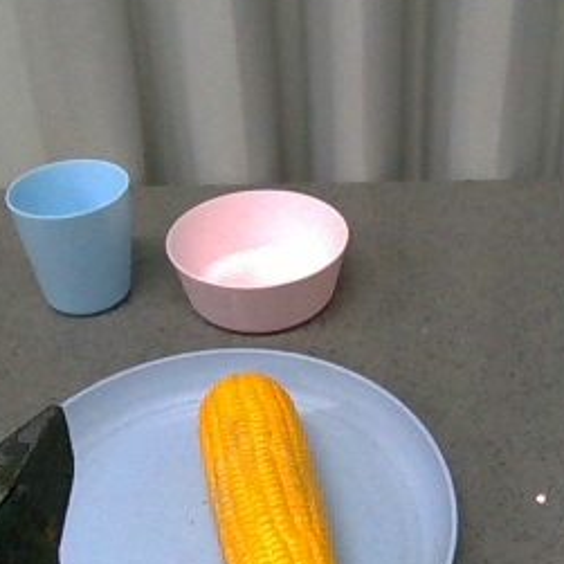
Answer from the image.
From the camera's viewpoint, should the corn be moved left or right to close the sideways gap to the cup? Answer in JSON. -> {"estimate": "left"}
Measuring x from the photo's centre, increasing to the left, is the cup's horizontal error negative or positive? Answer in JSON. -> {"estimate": "positive"}
